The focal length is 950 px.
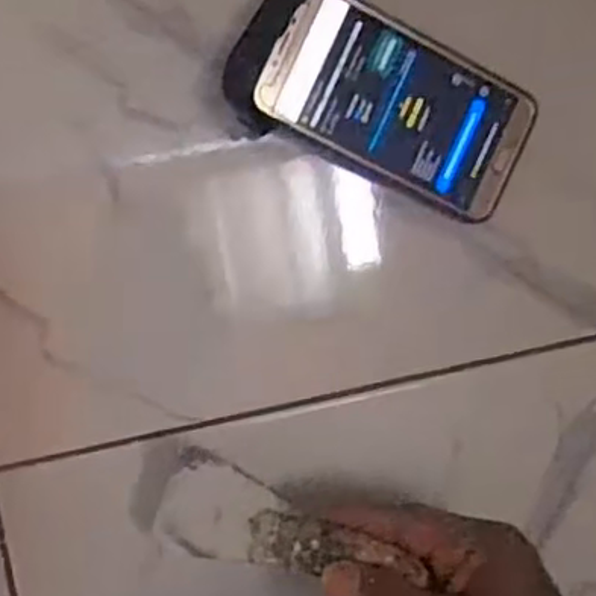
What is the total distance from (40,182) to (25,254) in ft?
0.124

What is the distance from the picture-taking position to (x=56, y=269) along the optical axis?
49.0 cm

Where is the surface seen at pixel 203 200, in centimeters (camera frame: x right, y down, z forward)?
(-5.0, -5.1, 49.6)

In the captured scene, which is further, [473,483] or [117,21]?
[473,483]

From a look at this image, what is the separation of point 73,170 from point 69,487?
0.548 feet

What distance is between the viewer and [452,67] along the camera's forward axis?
1.661 ft

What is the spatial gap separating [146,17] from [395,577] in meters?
0.304

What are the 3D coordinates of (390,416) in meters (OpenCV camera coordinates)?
(0.051, 0.065, 0.528)

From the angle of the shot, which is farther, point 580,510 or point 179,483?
point 580,510

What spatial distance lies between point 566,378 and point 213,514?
21.8 cm

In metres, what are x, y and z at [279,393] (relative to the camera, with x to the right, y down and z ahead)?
(-0.010, 0.051, 0.515)

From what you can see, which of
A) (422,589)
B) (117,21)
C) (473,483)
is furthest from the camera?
(473,483)

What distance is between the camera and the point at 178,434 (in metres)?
0.505

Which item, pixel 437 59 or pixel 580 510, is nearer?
pixel 437 59

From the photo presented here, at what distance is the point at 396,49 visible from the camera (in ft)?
1.631

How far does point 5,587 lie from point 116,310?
0.157 meters

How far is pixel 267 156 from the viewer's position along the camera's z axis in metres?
0.497

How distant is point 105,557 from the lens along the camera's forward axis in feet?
1.647

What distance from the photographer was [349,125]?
0.500 m

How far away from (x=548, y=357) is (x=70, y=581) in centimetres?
29.0

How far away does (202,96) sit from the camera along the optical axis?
49.2 centimetres

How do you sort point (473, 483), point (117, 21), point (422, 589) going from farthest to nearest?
1. point (473, 483)
2. point (117, 21)
3. point (422, 589)

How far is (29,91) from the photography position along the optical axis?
0.482 meters
